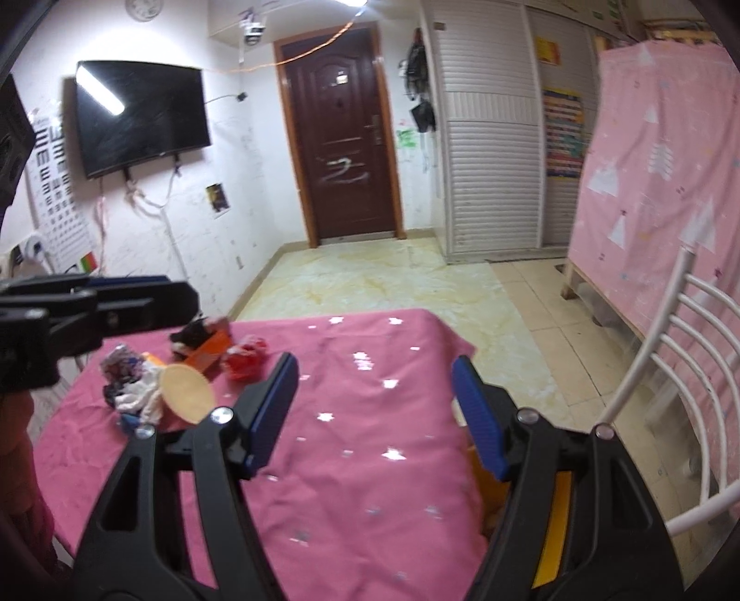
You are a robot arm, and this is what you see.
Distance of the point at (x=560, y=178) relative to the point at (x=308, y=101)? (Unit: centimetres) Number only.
214.6
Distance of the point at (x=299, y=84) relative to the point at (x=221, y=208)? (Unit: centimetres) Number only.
131.5
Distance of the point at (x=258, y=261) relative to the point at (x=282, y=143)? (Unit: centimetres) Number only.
106.7
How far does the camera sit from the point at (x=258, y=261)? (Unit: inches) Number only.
86.3
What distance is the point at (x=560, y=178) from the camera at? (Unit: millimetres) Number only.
1665
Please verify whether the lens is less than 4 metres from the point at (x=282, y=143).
yes
